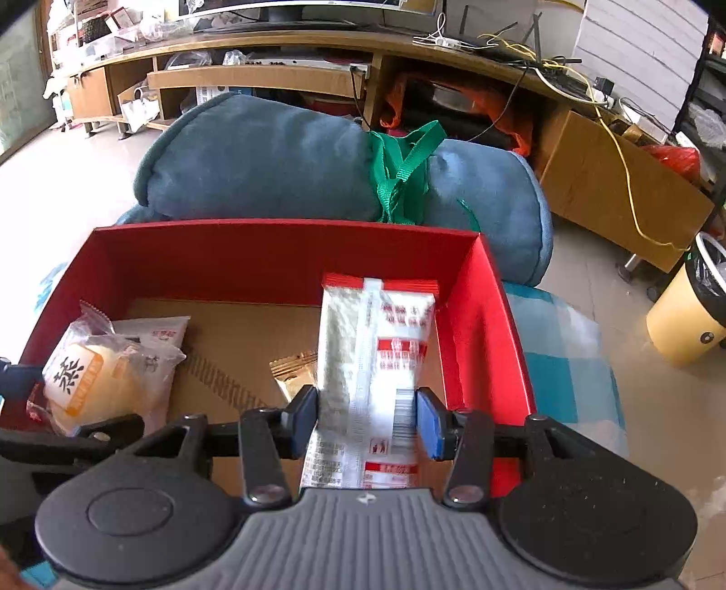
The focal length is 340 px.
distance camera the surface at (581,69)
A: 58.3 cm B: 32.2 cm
A
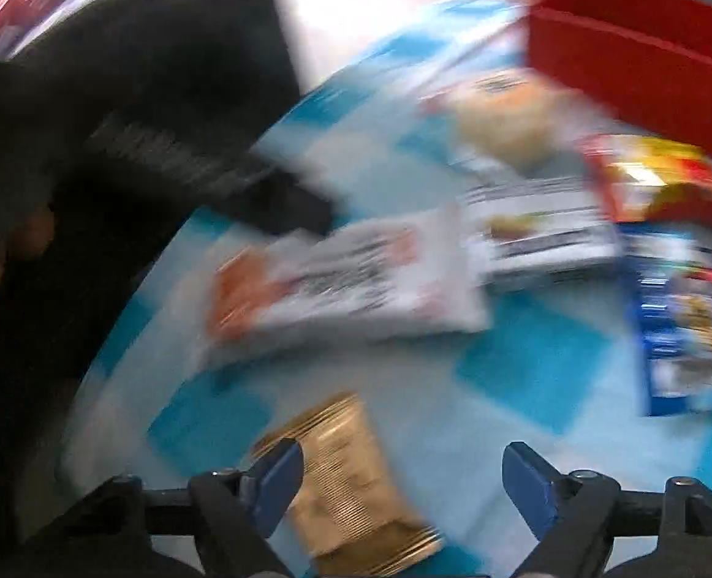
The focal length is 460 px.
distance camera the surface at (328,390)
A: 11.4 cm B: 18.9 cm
B
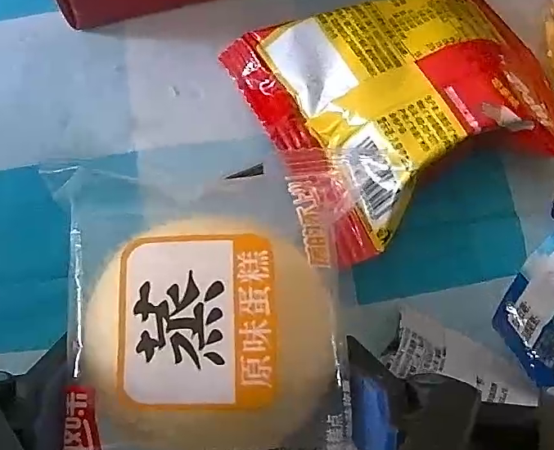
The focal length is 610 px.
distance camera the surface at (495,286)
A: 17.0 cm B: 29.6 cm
A
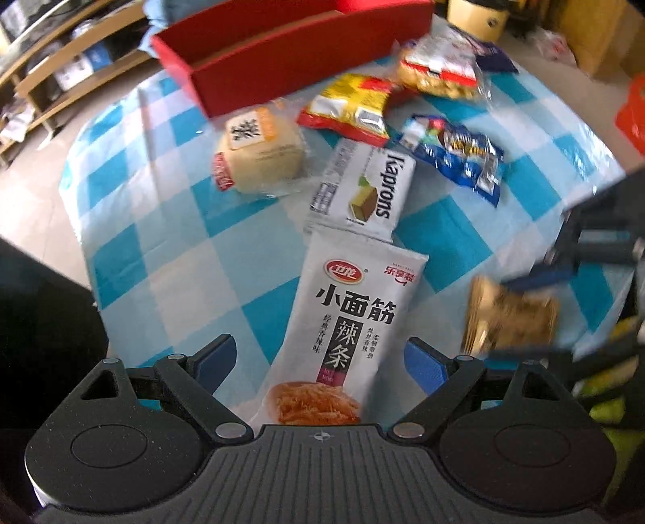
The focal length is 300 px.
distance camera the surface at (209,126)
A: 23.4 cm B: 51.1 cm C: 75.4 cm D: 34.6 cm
A
